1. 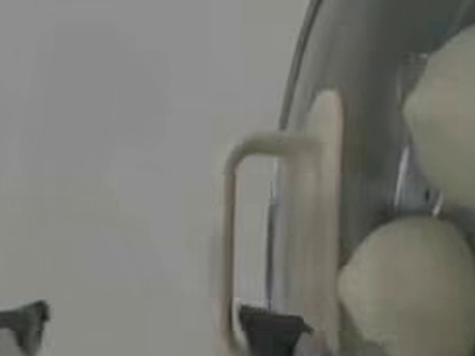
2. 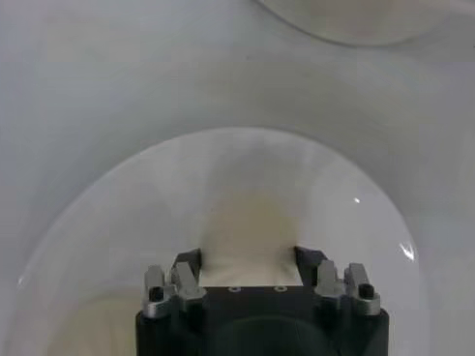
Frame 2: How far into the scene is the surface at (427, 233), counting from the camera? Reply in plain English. The camera depth at the surface at (427, 233) is 11.2 inches.
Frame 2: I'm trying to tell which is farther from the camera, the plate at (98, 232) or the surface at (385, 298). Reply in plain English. Between the plate at (98, 232) and the surface at (385, 298), the greater distance from the camera belongs to the surface at (385, 298).
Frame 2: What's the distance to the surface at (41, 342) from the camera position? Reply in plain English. The surface at (41, 342) has a depth from the camera of 8.0 inches.
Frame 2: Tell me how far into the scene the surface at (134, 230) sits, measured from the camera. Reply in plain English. The z-distance from the camera to the surface at (134, 230) is 8.5 inches.
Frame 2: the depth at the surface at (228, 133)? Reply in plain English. The camera depth at the surface at (228, 133) is 8.7 inches.
